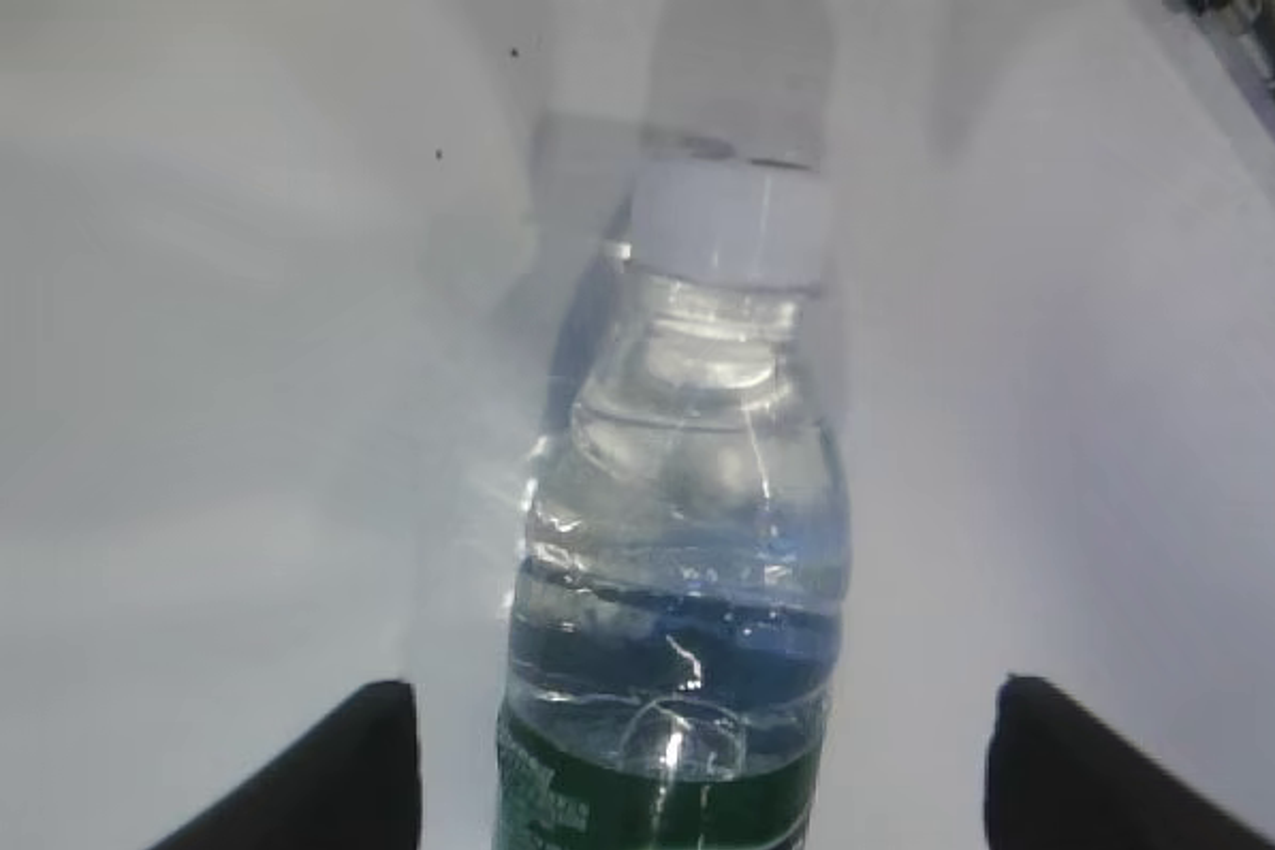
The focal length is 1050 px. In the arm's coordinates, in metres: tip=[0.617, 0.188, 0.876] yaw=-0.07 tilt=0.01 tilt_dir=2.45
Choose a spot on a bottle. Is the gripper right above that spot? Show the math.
Bottle: at (686, 571)
Going straight down, the gripper lands at: (704, 572)
Offset right in the picture ≈ -0.002 m
Offset up in the picture ≈ 0.000 m
Picture right, in the arm's axes = (cos(yaw), sin(yaw)) = (cos(-0.07), sin(-0.07)) = (0.998, -0.070)
Picture up, in the arm's axes = (-sin(yaw), cos(yaw)) = (0.070, 0.998)
Move = offset right · picture right + offset up · picture up = -0.002 · (0.998, -0.070) + 0.000 · (0.070, 0.998) = (-0.002, 0.000) m
New position = tip + move = (0.617, 0.188) + (-0.002, 0.000) = (0.615, 0.188) m
Length of the move = √((-0.002)² + 0.000²) = 0.002 m
Lined up (within 0.02 m)? 0.002 < 0.02, so yes
